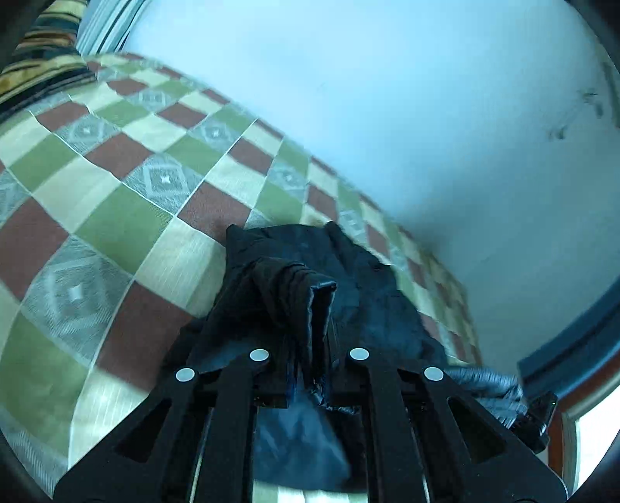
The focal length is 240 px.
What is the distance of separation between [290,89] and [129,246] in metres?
0.63

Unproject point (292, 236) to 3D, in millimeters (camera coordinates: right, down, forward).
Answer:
(-28, -22, 380)

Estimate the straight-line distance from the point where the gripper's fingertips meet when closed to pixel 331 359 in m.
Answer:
0.05

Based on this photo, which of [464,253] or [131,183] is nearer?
[131,183]

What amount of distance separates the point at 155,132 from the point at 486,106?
951 mm

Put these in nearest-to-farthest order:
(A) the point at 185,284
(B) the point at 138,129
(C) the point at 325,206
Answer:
(A) the point at 185,284 → (B) the point at 138,129 → (C) the point at 325,206

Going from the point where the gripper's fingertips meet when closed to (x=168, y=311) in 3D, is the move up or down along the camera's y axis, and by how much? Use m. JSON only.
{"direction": "down", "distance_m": 0.030}

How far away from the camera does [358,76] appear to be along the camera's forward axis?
55.7cm

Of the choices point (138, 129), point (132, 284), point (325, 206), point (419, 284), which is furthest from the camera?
point (419, 284)

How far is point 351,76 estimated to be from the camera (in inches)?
22.06

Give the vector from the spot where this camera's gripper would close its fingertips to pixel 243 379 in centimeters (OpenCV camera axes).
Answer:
(-2.0, 0.5, -6.7)

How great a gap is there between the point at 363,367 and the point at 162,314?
0.22 m

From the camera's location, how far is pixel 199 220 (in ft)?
1.02

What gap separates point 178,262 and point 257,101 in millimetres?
601

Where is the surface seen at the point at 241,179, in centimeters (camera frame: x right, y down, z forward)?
(-12.8, -13.3, 42.1)

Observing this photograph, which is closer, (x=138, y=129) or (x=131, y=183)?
(x=131, y=183)

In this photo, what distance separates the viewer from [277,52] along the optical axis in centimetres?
51.9

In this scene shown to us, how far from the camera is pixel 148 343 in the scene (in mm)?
181

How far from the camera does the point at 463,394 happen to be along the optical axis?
51mm

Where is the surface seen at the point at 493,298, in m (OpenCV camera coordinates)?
(0.881, 0.234, 0.880)

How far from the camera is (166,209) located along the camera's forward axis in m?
0.28

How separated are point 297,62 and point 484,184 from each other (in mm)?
795

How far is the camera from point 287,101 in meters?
0.62

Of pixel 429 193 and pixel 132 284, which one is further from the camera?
pixel 429 193

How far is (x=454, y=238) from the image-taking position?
901mm

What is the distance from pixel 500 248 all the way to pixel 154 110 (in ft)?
4.66

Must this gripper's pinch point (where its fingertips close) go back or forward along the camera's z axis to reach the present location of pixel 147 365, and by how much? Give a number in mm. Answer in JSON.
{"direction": "forward", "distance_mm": 38}
